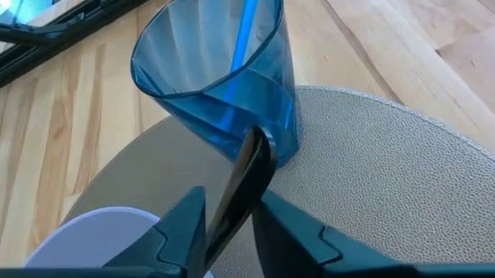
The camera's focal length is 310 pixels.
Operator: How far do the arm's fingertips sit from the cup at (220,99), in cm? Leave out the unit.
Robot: 5.8
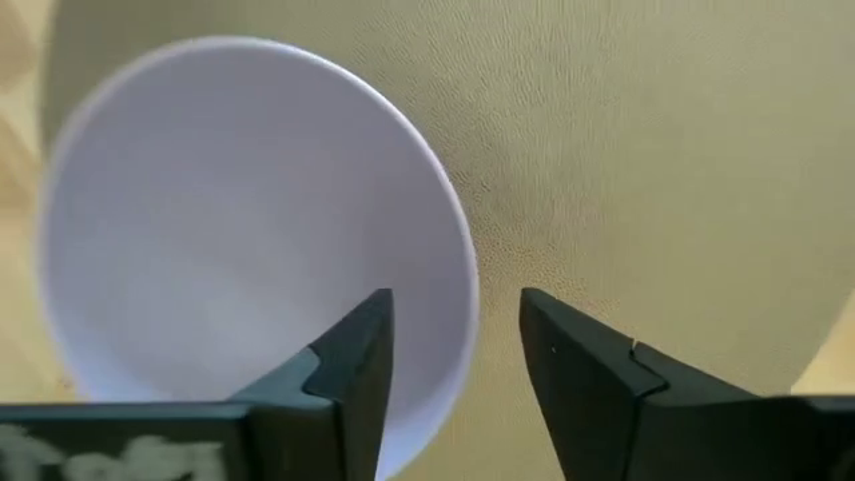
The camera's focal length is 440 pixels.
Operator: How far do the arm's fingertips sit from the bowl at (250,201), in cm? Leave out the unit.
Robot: 10.2
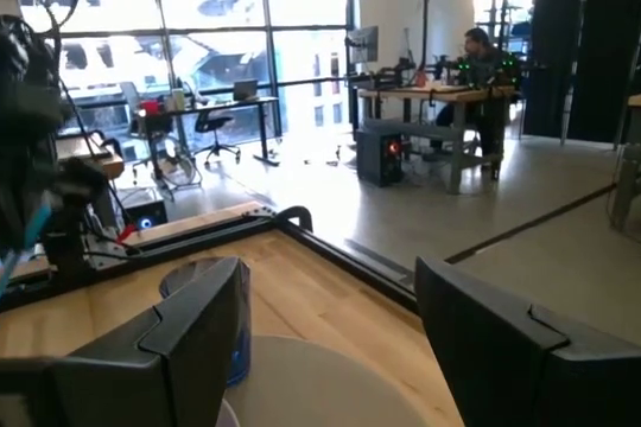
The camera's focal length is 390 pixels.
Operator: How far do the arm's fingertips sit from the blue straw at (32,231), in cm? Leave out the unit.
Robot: 32.8
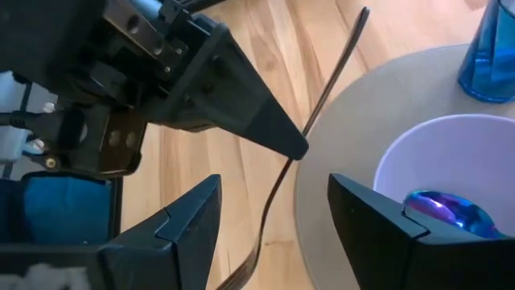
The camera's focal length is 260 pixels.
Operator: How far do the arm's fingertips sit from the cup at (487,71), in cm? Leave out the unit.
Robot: 26.9
